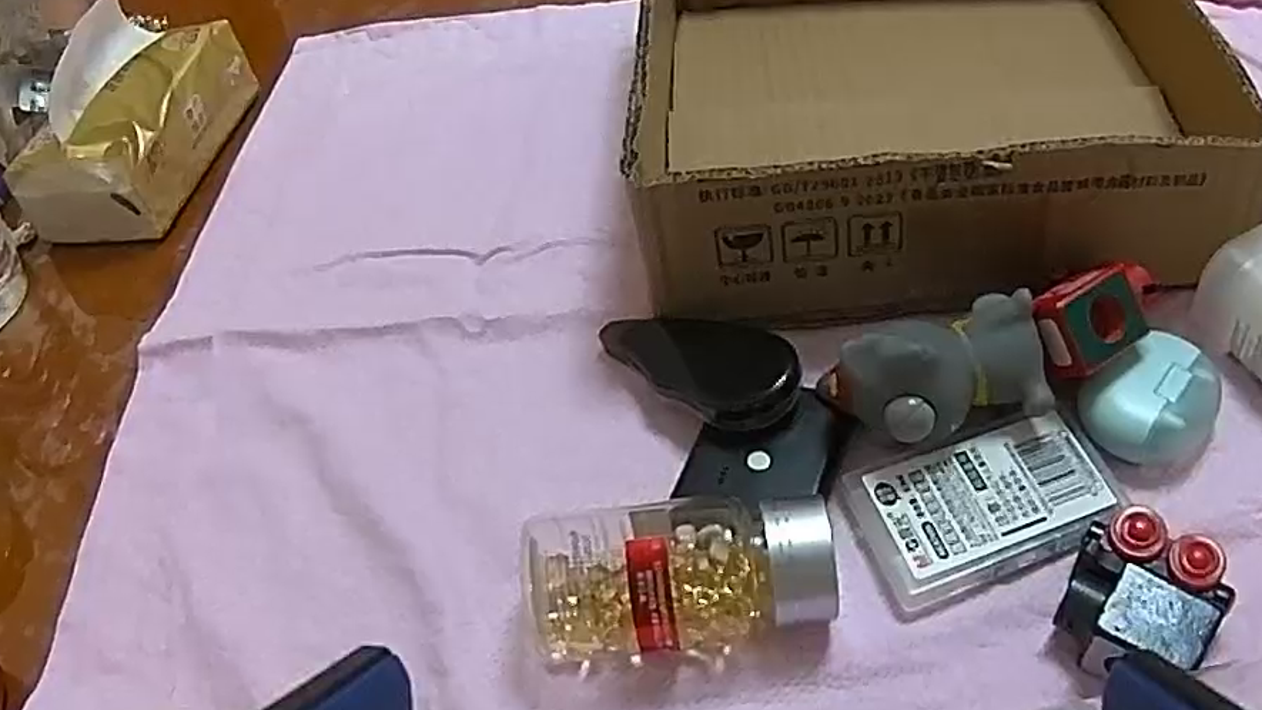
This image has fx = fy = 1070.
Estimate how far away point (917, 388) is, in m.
0.342
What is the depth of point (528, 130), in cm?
51.7
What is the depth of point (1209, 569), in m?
0.305
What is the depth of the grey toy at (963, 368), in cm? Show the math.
Real size ≈ 7.5 cm
Opposite edges: (833, 406), (1042, 346)
Size in pixels = √((1042 - 833)² + (406 - 346)²) = 217 px
Distance = focal length · real size / size in pixels = 1070 · 7.5 / 217 = 37.0 cm
